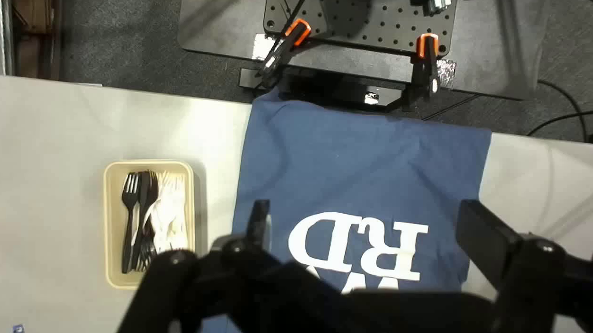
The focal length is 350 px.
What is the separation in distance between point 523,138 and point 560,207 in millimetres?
148

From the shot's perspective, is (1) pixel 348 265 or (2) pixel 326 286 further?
(1) pixel 348 265

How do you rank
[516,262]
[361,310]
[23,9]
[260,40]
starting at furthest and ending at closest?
[23,9] → [260,40] → [516,262] → [361,310]

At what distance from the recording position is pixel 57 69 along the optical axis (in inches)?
56.06

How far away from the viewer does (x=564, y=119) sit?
1.42 metres

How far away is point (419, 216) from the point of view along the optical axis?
0.65 m

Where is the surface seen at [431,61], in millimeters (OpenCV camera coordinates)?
(216, -168, 559)

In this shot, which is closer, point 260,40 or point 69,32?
point 260,40

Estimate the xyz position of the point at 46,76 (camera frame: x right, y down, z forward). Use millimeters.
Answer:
(-1000, -358, 1384)

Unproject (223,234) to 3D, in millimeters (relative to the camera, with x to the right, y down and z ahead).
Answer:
(-138, 127, 652)

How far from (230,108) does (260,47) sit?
12.7 centimetres

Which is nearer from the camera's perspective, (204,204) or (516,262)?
(516,262)

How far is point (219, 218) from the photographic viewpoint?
2.134ft

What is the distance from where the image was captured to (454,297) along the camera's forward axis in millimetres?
95

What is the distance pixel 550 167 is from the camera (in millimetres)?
643

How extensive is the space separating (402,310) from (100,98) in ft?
2.27

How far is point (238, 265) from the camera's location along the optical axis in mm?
106

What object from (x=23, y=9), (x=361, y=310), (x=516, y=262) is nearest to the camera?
(x=361, y=310)

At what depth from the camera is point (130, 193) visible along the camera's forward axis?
0.63m

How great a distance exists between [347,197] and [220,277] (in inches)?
21.52

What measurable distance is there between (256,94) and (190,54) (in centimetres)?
31.6

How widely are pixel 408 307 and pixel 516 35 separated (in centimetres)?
65.1

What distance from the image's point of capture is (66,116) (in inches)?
25.08
